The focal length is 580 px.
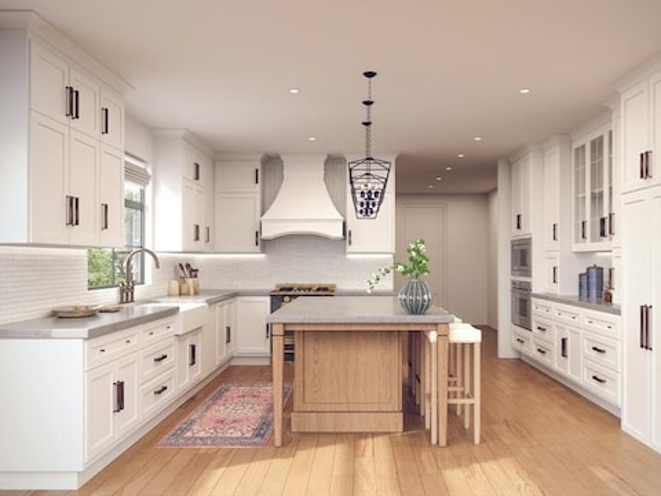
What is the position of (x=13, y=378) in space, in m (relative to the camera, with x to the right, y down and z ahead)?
(-1.74, 0.71, 3.29)

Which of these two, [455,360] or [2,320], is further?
[455,360]

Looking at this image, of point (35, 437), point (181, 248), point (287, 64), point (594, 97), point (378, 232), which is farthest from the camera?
point (378, 232)

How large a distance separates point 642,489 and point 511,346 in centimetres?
450

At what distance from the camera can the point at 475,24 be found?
328 centimetres

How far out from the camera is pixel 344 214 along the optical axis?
24.1 feet

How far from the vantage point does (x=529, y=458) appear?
12.3 ft

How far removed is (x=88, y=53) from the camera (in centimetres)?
384

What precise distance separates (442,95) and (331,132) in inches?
66.2

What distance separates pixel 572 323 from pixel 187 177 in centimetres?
419

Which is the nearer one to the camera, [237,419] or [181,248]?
[237,419]

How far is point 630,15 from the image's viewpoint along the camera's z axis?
315cm

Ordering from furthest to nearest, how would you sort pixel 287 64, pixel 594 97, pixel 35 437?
1. pixel 594 97
2. pixel 287 64
3. pixel 35 437

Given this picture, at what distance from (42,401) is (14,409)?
0.15 meters

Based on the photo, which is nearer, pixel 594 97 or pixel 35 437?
pixel 35 437

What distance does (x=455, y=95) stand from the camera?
4.70m

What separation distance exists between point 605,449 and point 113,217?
381cm

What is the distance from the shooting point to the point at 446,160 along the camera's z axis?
7716 mm

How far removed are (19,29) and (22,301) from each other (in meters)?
1.61

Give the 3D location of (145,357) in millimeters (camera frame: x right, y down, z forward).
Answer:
(-1315, 780, 4228)

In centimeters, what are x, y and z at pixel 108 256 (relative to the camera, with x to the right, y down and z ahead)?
(-197, 8, 528)

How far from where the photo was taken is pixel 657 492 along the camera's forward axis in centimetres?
315

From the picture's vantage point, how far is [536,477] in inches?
134
